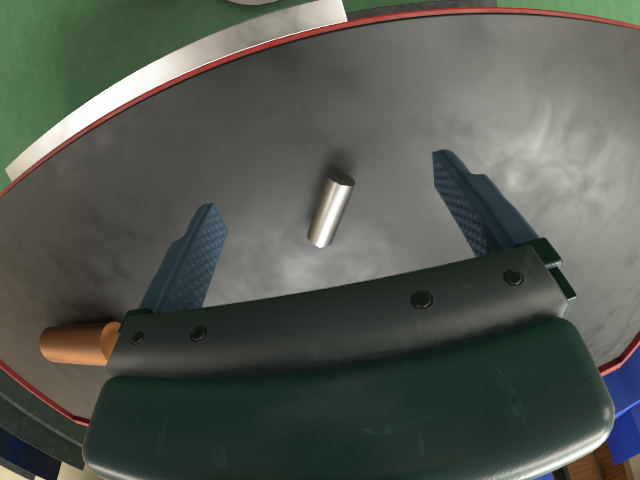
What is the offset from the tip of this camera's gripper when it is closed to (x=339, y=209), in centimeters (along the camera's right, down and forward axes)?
(1.1, 0.3, 5.5)

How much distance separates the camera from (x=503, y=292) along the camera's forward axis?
54 mm

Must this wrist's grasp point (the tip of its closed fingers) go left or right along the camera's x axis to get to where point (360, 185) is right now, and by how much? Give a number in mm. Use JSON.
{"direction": "right", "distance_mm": 27}

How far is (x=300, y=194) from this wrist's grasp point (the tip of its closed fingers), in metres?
0.07

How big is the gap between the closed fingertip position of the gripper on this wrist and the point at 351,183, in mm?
54

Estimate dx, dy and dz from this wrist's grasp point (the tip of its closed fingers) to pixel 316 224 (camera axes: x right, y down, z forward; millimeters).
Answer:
(-4, 13, 64)

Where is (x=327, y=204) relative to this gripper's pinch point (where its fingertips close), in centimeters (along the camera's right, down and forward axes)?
(0.3, 0.0, 5.2)

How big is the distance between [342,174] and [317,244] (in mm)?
53

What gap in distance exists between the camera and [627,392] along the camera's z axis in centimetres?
122.4

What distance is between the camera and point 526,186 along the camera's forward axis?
212 mm

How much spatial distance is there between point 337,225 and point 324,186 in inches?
1.24

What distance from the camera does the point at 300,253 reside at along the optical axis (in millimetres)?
254

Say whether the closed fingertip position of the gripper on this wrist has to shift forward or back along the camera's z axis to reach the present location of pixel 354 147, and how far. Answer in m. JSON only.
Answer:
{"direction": "forward", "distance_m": 0.046}

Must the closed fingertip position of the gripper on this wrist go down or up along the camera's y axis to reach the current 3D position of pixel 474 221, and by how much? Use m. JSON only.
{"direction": "down", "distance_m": 0.017}

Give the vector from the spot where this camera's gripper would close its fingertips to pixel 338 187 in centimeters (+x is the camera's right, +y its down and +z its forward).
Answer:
(1.0, -1.0, 4.3)

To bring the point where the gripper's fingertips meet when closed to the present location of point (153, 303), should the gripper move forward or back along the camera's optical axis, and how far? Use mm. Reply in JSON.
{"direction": "back", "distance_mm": 52}

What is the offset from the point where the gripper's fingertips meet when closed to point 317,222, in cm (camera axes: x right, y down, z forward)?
(-0.3, 1.1, 6.3)

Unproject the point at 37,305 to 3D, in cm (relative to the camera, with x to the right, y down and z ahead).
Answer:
(-42.6, 9.9, 32.1)

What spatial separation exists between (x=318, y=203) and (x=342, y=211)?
0.02 meters

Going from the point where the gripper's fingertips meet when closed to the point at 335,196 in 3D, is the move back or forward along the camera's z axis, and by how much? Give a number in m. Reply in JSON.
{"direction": "forward", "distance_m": 0.047}
